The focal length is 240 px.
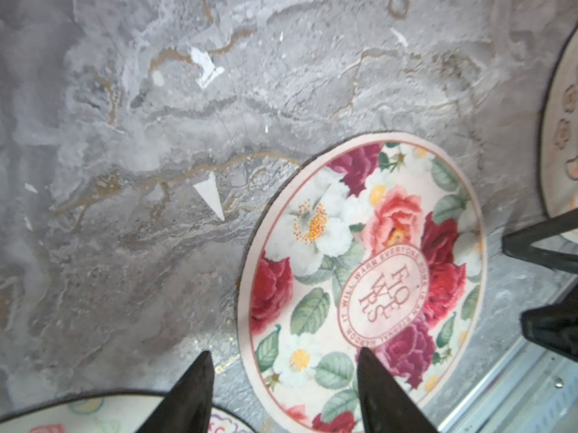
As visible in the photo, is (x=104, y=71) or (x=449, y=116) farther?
(x=449, y=116)

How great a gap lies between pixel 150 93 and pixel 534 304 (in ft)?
1.007

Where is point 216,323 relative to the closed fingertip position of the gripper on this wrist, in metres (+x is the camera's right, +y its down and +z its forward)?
(-0.033, -0.005, 0.019)

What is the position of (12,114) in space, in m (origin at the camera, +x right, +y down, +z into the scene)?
(-0.092, -0.032, 0.080)

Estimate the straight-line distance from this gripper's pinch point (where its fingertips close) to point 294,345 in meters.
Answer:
0.037

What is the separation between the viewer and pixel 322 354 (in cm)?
13.7

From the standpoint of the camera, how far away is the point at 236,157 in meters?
0.107

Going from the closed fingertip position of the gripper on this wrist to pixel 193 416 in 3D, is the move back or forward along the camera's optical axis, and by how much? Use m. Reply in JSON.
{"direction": "back", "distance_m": 0.021}

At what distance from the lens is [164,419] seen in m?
0.062

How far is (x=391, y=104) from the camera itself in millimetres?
132

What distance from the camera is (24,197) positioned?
0.084 m

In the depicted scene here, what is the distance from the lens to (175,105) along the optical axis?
3.80 inches

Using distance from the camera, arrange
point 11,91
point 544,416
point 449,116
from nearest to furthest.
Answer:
point 11,91, point 449,116, point 544,416

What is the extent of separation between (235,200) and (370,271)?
0.086 m

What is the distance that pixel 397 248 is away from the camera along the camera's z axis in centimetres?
14.6

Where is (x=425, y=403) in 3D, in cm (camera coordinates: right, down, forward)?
(9.8, 12.7, 17.4)

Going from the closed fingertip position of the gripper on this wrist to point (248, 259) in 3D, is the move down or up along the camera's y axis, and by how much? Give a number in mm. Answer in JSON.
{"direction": "up", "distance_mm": 33}

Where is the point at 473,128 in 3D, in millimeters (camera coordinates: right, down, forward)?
(116, -52, 155)

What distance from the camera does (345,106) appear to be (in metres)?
0.123

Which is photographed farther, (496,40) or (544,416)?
(544,416)

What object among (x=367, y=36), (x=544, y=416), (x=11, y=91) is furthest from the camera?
(x=544, y=416)

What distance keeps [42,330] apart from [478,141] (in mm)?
242

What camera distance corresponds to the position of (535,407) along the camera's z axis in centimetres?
22.6

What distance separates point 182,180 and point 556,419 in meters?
0.392

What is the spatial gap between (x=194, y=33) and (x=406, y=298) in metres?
0.171

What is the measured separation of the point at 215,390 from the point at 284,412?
1.68 inches
